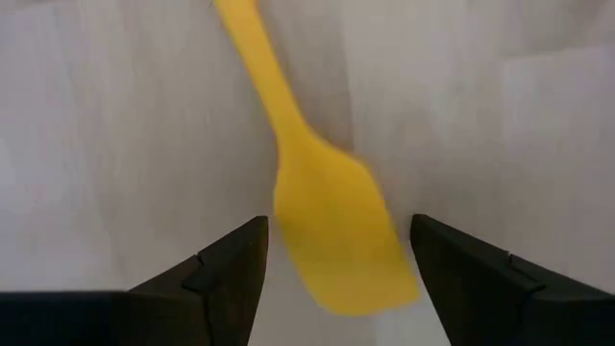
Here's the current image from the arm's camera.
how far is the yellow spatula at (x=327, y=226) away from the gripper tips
0.005 m
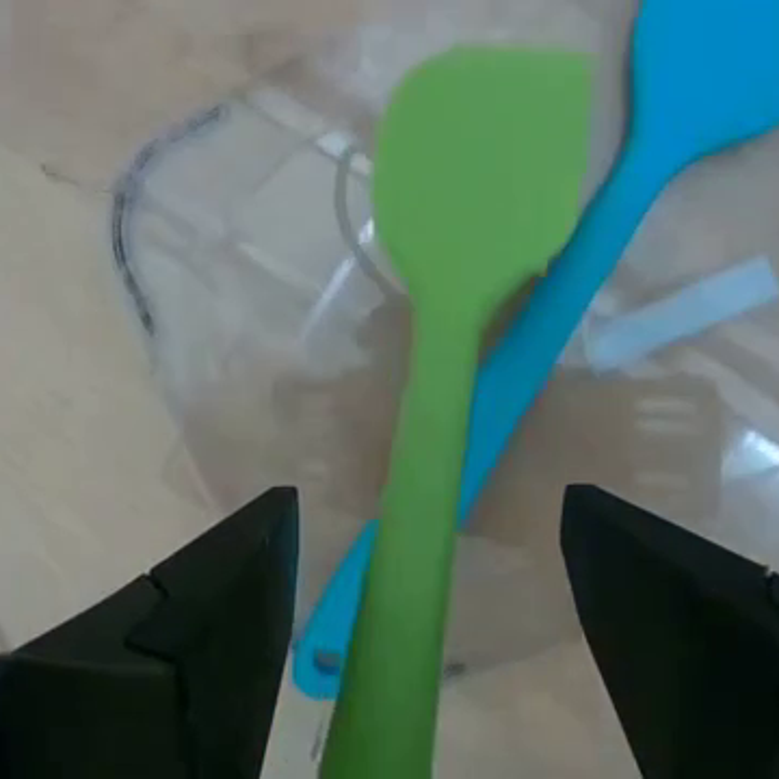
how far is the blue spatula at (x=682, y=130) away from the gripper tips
0.095 m
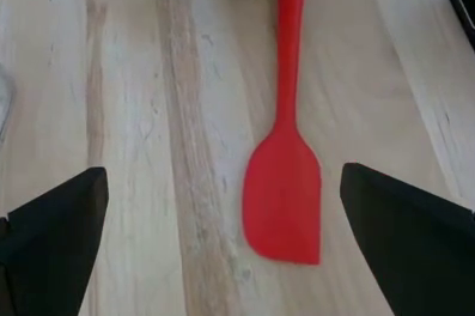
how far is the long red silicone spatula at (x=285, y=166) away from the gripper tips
0.096 m
